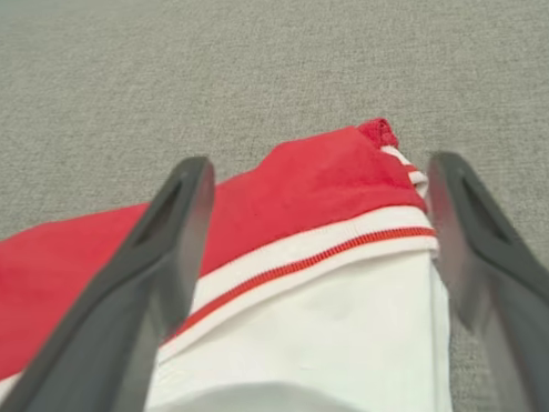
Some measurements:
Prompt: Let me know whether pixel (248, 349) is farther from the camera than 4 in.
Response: Yes.

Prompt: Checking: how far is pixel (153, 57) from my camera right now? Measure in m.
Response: Looks like 0.323 m.

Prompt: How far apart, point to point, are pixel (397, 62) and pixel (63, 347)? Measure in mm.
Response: Straight line: 226 mm.

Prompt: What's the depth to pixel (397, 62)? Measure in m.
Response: Approximately 0.260 m.

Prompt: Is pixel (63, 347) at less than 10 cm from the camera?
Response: Yes.

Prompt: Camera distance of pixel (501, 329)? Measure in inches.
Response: 2.9 in.

